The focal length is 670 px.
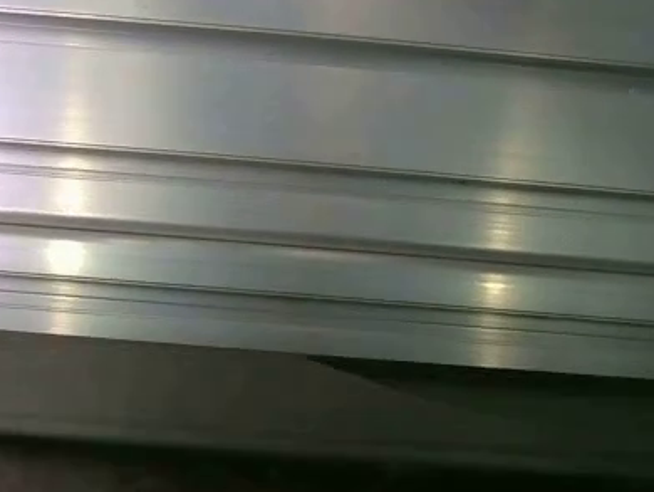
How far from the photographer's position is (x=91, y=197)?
0.687 feet

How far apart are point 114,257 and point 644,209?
0.581 feet

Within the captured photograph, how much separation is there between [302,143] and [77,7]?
80mm

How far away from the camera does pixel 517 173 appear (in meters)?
0.22

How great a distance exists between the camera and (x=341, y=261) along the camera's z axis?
0.23m

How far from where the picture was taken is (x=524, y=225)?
0.761 feet

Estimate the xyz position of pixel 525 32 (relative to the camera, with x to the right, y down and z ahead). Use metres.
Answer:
(0.060, -0.065, 0.219)

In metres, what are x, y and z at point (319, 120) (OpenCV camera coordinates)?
(-0.003, -0.038, 0.211)

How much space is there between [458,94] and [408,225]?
0.04m

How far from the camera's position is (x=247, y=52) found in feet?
0.69

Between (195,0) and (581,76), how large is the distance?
0.12 m

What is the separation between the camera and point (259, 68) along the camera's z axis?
20.9 cm

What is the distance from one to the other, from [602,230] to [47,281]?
0.625 ft

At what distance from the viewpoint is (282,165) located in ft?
0.70

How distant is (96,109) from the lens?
0.669ft

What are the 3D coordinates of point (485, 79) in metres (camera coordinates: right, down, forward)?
(0.048, -0.051, 0.217)

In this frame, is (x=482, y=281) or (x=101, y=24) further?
(x=482, y=281)

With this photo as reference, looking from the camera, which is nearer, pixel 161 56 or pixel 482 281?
pixel 161 56

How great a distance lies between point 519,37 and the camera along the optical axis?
219 mm

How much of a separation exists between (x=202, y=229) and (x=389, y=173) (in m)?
0.06

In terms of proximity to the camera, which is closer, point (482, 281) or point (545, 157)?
point (545, 157)
